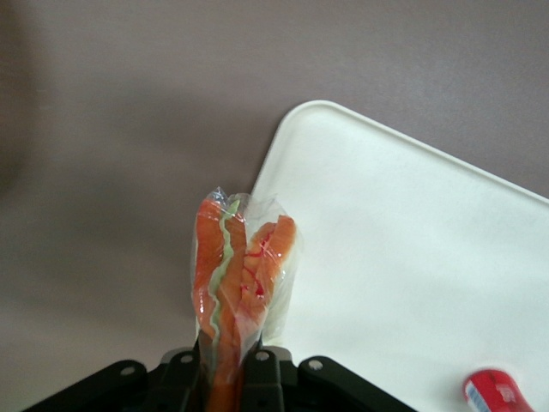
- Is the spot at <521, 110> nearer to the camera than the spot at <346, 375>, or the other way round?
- The spot at <346, 375>.
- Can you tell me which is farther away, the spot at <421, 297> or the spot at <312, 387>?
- The spot at <421, 297>.
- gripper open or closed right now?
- It's closed around something.
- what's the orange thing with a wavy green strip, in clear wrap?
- looks like a toy sandwich or hot dog
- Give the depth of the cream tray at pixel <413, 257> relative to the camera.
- Approx. 30.2 cm.
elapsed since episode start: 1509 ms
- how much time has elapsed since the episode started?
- 1509 ms
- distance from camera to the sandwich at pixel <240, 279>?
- Approx. 14.6 cm.
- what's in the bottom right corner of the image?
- a red can-like object, partly cut off
